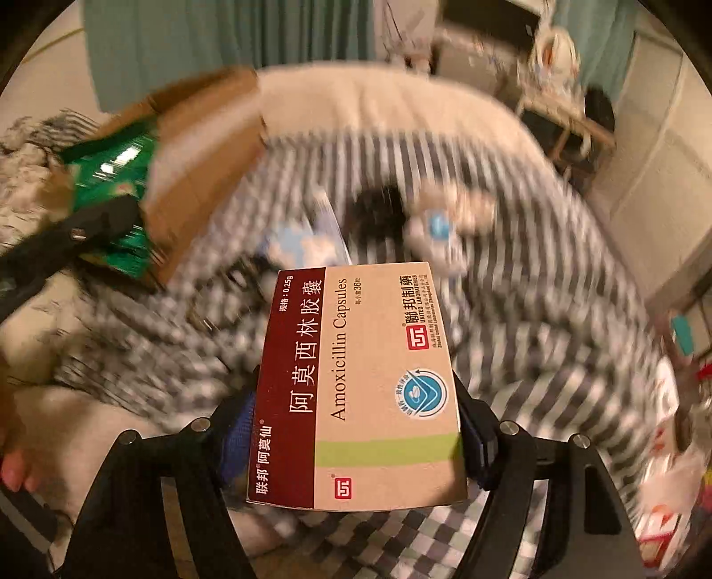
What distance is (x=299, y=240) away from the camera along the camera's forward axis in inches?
9.63

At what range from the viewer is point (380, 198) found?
260 mm

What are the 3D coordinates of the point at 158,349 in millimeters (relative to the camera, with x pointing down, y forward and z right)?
(42, 184, -165)

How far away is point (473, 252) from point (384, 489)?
26.3cm

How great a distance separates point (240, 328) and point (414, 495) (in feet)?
0.653

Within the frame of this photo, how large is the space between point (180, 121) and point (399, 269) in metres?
0.232

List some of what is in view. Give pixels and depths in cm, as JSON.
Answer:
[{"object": "checked blanket", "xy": [534, 312], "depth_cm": 18.5}, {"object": "light blue pack", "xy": [303, 241], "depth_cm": 24.5}, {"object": "box", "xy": [200, 147], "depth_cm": 21.1}]

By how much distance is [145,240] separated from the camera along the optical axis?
7.13 inches

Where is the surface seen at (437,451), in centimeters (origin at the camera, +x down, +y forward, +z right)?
(4.7, 7.3, 2.6)

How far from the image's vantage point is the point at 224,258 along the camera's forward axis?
0.834ft

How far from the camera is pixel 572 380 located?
119mm

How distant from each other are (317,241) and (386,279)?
5.67 inches

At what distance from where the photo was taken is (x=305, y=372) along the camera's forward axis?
0.302 ft

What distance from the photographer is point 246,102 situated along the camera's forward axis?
259 millimetres

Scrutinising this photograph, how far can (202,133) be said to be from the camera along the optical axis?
0.205 m

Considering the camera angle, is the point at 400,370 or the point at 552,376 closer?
the point at 400,370

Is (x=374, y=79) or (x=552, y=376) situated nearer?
(x=552, y=376)

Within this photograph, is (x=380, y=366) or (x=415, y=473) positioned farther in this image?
(x=380, y=366)
